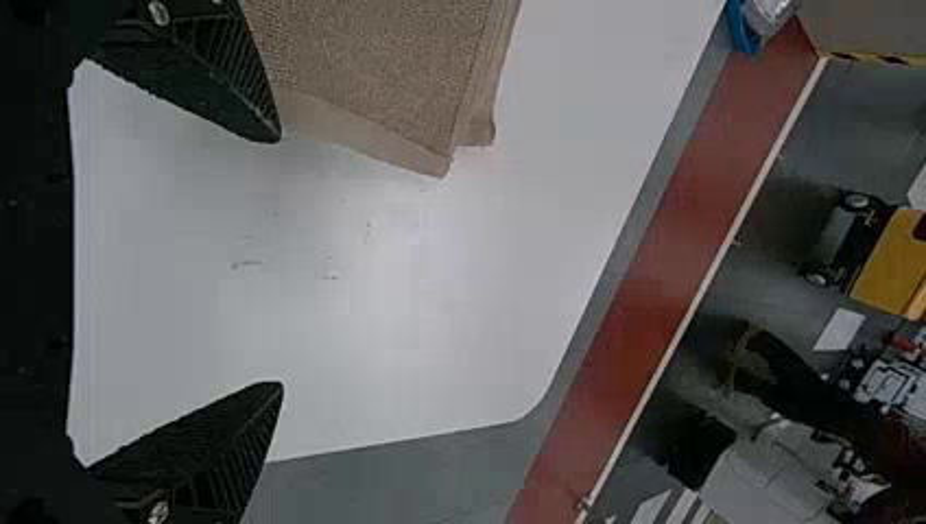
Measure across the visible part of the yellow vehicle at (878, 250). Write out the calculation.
Real size ≈ 74.2 cm
Edges: (861, 299), (895, 205)
Apparent size = sqrt((895 - 861)^2 + (299 - 205)^2) = 100 px
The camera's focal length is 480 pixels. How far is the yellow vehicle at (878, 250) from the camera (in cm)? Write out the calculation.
Distance = focal length * real size / apparent size = 480 * 74.2 / 100 = 356.2 cm
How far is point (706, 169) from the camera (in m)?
2.17
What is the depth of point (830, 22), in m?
2.02
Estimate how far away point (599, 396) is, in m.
2.48
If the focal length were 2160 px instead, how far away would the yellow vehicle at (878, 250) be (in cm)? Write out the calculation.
Distance = focal length * real size / apparent size = 2160 * 74.2 / 100 = 1602.7 cm
